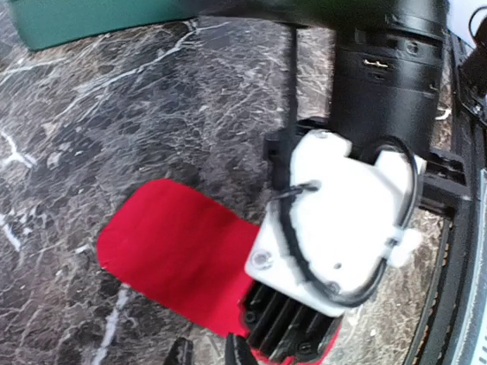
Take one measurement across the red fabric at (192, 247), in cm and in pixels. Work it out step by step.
Actual size ~ 8.1 cm
Opposite edges: (162, 304), (216, 203)
Size in the image = sqrt((216 - 162)**2 + (304 - 203)**2) = 115 px
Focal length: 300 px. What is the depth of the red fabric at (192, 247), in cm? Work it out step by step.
Distance from the camera = focal length * actual size / size in the image = 300 * 8.1 / 115 = 21.1 cm
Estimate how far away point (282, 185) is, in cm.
11.0
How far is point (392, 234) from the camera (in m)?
0.080
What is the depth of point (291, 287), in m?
0.085
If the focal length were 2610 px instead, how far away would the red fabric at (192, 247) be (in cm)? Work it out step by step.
Distance from the camera = focal length * actual size / size in the image = 2610 * 8.1 / 115 = 183.8 cm
